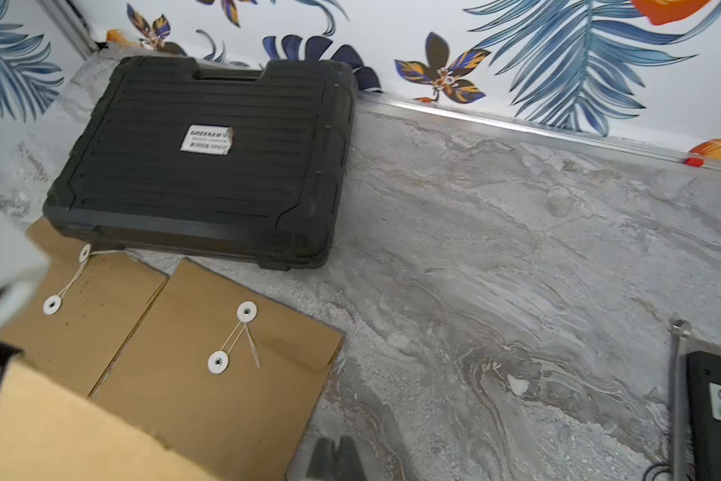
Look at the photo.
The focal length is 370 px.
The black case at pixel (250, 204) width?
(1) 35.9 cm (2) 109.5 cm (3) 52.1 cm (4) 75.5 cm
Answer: 1
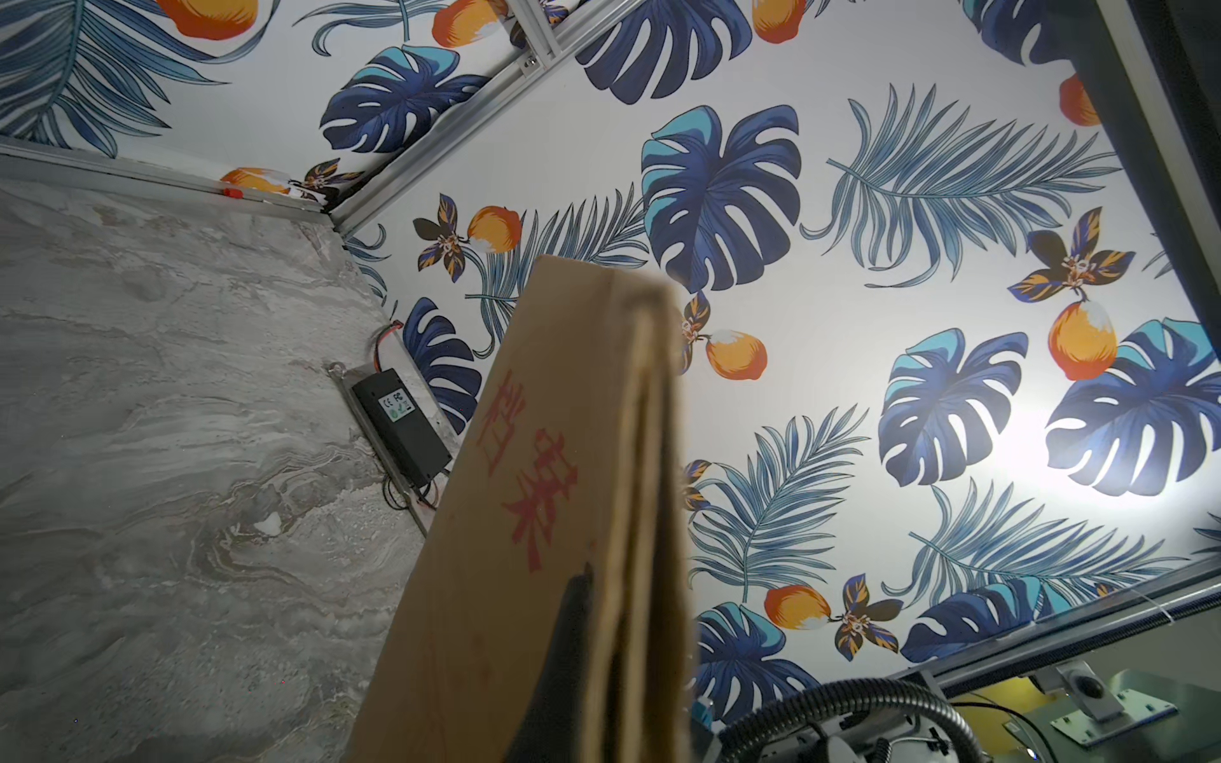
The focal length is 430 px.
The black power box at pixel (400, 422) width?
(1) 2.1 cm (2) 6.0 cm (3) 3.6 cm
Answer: 2
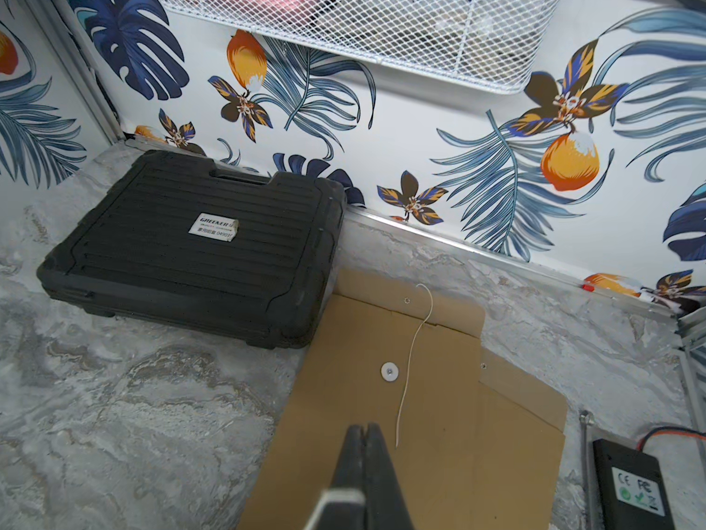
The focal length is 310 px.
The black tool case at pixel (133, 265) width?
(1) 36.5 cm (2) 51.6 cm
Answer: 1
